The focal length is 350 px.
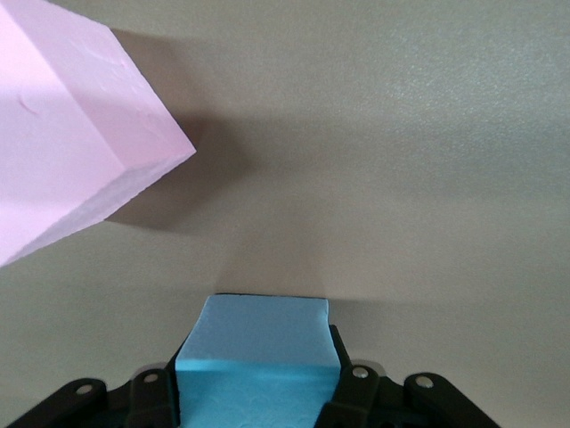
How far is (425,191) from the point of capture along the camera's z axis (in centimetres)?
15.1

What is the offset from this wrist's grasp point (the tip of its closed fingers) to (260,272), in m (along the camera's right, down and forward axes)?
(-0.002, -0.032, 0.004)

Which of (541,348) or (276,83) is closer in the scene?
(276,83)

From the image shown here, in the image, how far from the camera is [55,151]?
0.316ft

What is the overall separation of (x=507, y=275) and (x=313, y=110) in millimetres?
116

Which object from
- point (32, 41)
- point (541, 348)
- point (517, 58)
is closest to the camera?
point (32, 41)

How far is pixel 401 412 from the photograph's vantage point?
4.00 inches

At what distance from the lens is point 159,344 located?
0.603 ft

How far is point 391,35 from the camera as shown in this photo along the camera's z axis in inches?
5.35

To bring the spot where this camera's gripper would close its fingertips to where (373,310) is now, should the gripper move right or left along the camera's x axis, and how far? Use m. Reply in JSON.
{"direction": "right", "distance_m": 0.053}

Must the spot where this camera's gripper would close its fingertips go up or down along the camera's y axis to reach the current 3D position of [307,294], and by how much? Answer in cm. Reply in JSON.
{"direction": "up", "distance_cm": 2.1}

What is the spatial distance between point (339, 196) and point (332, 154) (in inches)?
0.74

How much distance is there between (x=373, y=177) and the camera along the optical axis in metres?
0.15

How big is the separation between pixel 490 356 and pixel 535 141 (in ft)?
0.34

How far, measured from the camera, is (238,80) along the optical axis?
0.477 feet

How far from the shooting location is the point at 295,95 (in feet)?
0.48

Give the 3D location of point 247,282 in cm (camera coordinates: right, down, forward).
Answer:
(-2.0, 3.3, 16.9)

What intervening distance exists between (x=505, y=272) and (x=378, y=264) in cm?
5.8

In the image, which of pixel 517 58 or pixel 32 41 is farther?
pixel 517 58

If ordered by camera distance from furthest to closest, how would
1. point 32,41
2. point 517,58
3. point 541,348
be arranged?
point 541,348
point 517,58
point 32,41

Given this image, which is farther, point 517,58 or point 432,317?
point 432,317

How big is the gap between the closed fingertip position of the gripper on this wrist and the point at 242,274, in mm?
33

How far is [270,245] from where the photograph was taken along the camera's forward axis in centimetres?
16.4

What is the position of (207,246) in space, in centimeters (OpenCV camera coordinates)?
(-3.9, 1.5, 16.6)

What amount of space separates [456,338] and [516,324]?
1.10 inches

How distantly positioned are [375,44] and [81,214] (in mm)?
127

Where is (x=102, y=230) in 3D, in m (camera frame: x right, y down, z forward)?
(-0.091, 0.007, 0.169)
